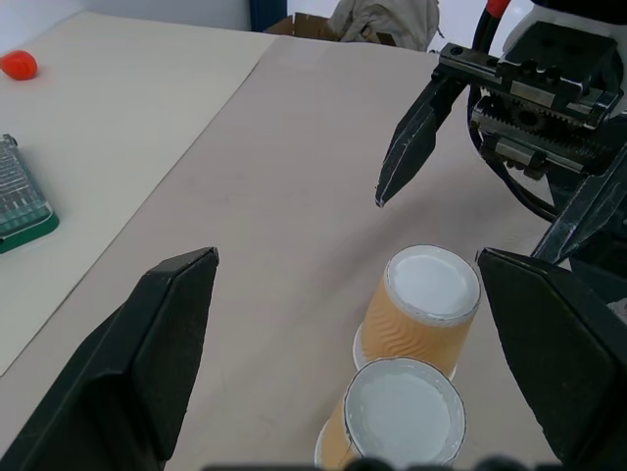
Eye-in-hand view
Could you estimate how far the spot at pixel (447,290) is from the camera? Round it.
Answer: roughly 20 centimetres
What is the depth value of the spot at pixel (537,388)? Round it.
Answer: roughly 8 centimetres
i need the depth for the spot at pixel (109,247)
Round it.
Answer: roughly 34 centimetres
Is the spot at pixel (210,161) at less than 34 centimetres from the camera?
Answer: no
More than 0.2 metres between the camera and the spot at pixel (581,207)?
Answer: no
